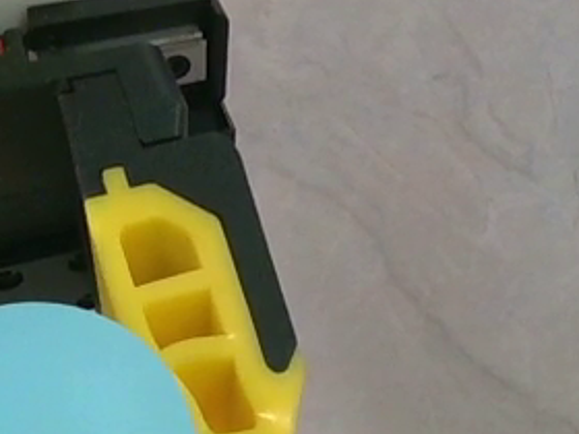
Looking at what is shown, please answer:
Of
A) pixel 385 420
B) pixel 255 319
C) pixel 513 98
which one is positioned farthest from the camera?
pixel 513 98

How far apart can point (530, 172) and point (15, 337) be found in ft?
1.512

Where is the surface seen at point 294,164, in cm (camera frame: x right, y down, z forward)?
(0.3, -3.2, 51.3)

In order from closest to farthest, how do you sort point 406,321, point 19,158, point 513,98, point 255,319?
point 255,319, point 19,158, point 406,321, point 513,98

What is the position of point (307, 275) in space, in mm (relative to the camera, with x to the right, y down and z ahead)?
(10, 34, 459)

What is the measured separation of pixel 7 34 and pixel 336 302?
12.92 inches

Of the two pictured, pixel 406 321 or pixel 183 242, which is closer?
pixel 183 242

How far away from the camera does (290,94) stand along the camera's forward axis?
1.815 feet

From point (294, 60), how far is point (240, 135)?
0.081 meters

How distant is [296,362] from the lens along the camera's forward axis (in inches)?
4.76

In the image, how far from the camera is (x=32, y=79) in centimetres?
13.1

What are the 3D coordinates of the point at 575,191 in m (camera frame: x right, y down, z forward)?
(0.178, -0.015, 0.511)

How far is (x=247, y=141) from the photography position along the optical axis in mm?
522

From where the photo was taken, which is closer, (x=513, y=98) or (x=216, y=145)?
(x=216, y=145)

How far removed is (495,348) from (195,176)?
342 millimetres

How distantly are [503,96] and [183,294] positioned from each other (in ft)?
1.580

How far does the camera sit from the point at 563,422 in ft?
1.342

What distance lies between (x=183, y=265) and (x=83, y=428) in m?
0.037

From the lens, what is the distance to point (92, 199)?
12.2 centimetres

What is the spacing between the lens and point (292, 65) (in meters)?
0.572

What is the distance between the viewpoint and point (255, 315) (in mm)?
121

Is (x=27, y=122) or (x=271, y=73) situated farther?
(x=271, y=73)

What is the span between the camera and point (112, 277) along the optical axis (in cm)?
11.8
